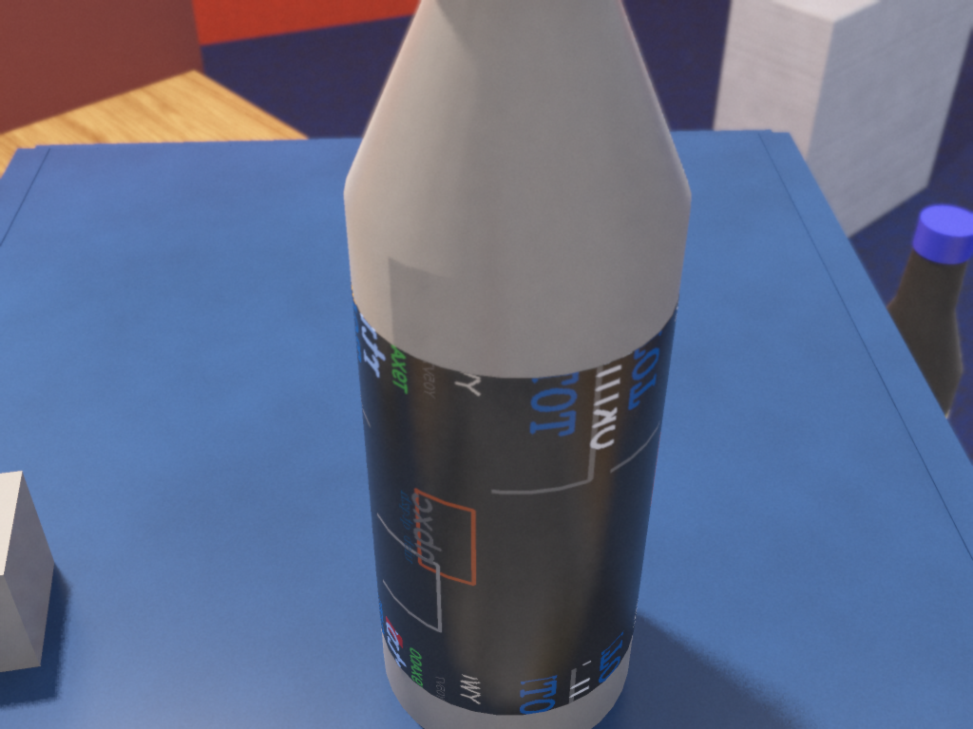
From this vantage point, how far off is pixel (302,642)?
10.4 inches
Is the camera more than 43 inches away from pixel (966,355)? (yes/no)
Yes
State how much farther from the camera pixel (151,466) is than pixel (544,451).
4.9 inches
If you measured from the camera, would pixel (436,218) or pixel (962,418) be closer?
Pixel (436,218)
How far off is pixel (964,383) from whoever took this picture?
79.5 inches
